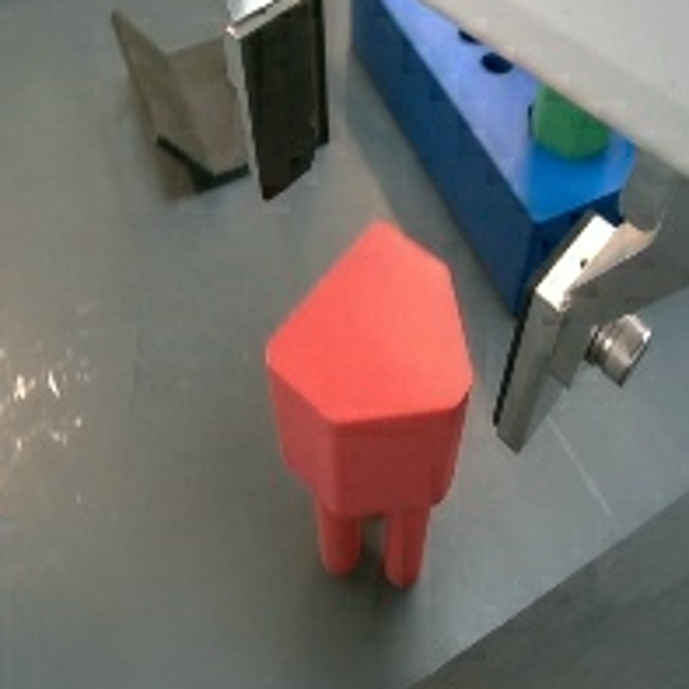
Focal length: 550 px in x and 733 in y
I'd like the distance from the camera to the surface at column 131, row 631. Use cm. 21
Give an estimate of the distance between the surface at column 372, row 183 and the surface at column 43, row 267. Use cm. 19
Tell me which of the surface at column 302, row 33 and the surface at column 40, row 288 sits nearer to the lens. surface at column 302, row 33
